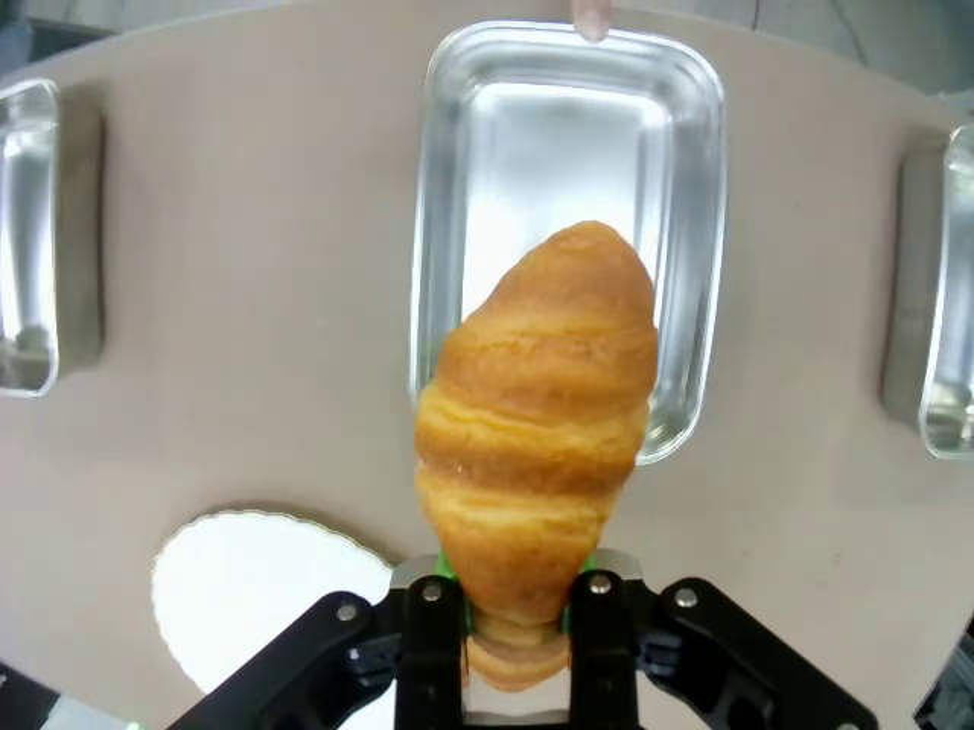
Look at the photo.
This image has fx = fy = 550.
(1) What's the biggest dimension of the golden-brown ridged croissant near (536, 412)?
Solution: 0.087 m
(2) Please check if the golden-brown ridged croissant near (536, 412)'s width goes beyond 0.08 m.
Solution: No
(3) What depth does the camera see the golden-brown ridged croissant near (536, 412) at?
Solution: 0.107 m
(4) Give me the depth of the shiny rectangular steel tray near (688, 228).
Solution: 0.240 m
